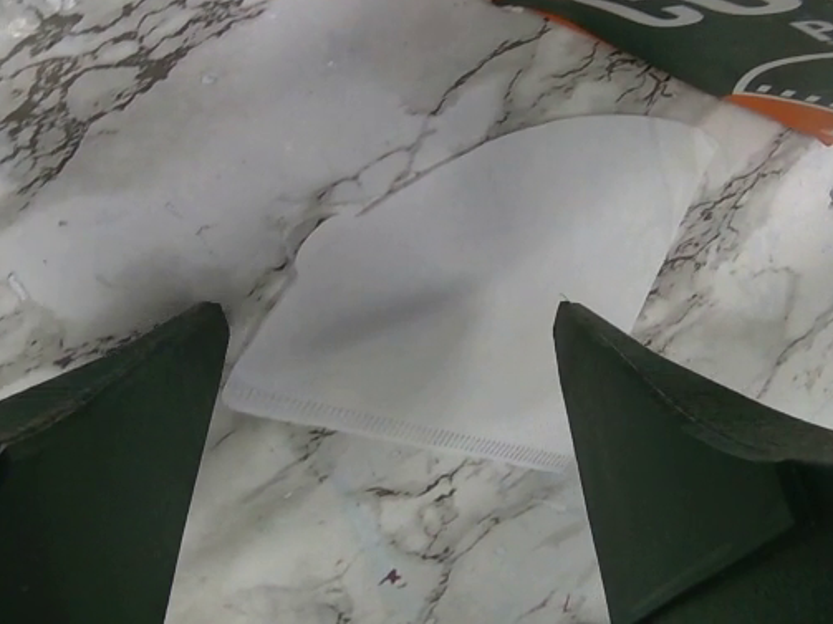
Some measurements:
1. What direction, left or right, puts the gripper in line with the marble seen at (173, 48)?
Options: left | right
left
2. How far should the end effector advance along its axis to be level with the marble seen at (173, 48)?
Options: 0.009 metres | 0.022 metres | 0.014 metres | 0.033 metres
0.033 metres
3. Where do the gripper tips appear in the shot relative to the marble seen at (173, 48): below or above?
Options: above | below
below
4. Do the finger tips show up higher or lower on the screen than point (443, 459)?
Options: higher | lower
higher
